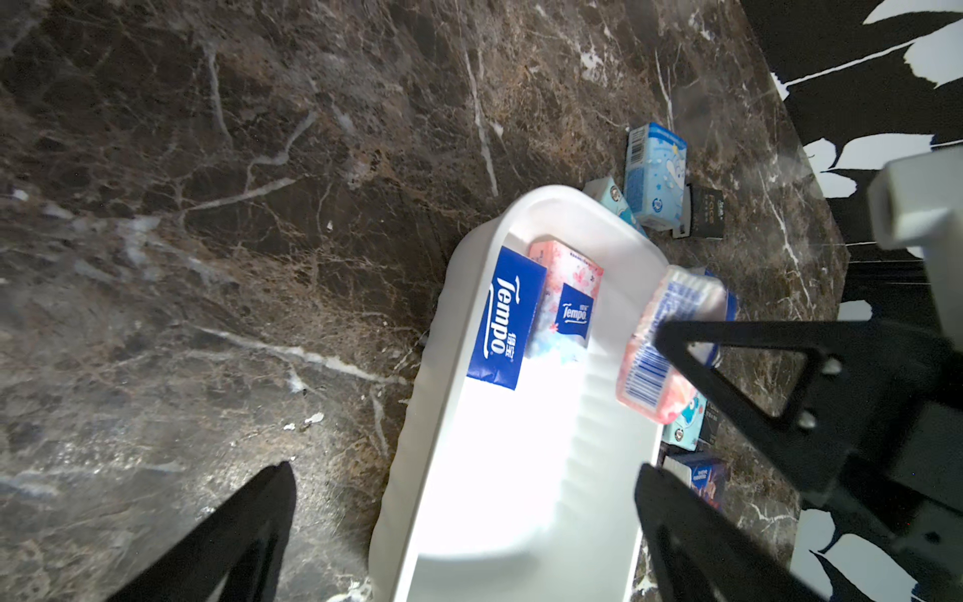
To get closer to the pink-and-white pack seen at (645, 378), which way should the gripper slide sideways in the camera's view, right or left?

right

Which side of the photo is the pink-and-white pack seen at (645, 378) on, right or left?

right

